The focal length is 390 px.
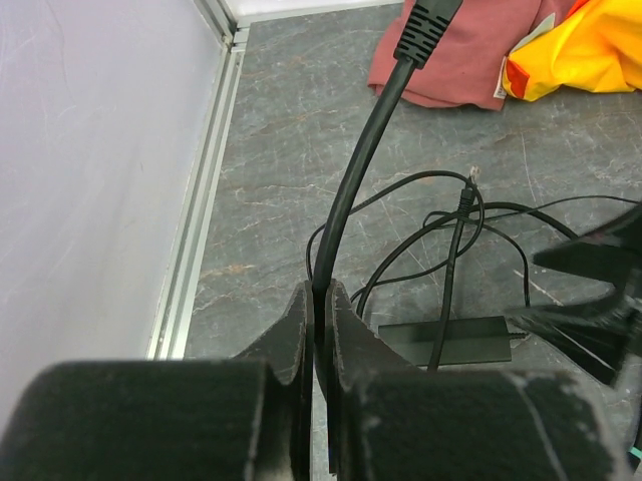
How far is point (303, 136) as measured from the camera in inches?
19.48

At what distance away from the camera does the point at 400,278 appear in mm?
409

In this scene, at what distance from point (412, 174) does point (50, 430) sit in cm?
43.8

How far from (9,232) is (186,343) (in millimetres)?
200

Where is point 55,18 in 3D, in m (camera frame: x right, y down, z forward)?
(-0.254, -0.209, 0.364)

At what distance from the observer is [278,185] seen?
480 millimetres

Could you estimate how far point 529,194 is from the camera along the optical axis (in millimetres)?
405

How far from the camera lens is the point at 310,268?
0.438 metres

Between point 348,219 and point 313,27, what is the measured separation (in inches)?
11.83

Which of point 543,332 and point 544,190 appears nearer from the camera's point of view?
point 543,332

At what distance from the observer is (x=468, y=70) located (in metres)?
0.395

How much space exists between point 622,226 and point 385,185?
237 millimetres

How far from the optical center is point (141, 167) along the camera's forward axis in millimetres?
482

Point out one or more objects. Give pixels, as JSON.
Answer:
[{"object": "thick black cable", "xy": [354, 174]}]

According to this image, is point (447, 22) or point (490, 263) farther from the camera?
point (490, 263)

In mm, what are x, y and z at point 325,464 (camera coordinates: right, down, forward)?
(0, 43, 75)

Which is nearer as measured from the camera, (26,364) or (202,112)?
(26,364)

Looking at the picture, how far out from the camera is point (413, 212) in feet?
1.406
